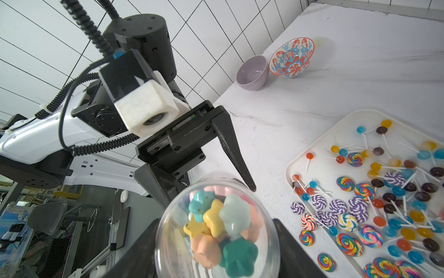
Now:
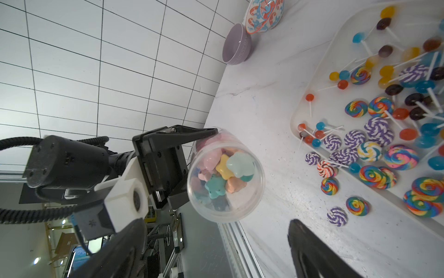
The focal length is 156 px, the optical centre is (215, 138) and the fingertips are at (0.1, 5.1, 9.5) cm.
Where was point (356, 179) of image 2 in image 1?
[332, 240]
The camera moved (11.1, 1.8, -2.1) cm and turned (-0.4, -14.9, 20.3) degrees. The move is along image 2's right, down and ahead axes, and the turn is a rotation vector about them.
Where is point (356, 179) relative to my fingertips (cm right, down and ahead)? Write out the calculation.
Match in image 1: (332, 240)
Lens distortion: small
Without the rotation = (332, 240) rotated by (0.4, 14.9, -20.3) degrees = (454, 201)
Shift in x = 454 - 356 = 98 px
Pixels from centre = 454 - 215 = 239 px
Depth = (focal length · move right - pixels from centre · move ahead) / shift = (156 · 11.1 - 239 · (-2.1)) / 98 = (1731.6 - (-501.9)) / 98 = 2233.5 / 98 = 22.8 cm
Right of the camera ≈ 20.8 cm
Down from the camera ≈ 5.5 cm
Offset = (right, down, depth) - fingertips = (20.8, 5.5, 22.8) - (0.1, 5.1, 9.5) = (20.7, 0.4, 13.3) cm
Would closing now pinch that exact spot? no
